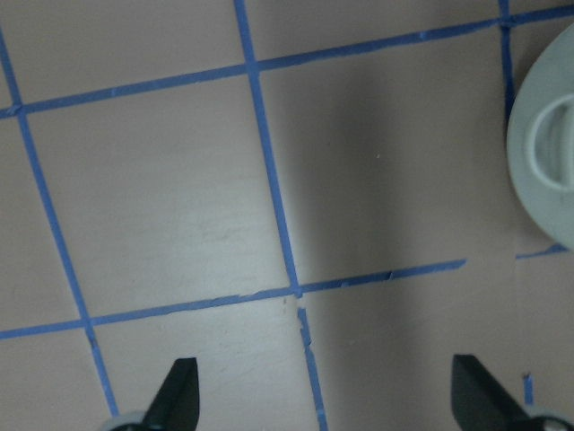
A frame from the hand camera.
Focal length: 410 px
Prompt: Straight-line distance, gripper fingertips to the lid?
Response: 332 millimetres

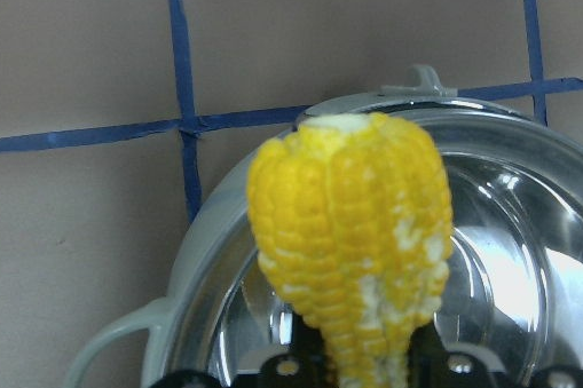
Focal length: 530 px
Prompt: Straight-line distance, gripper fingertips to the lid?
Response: 157 millimetres

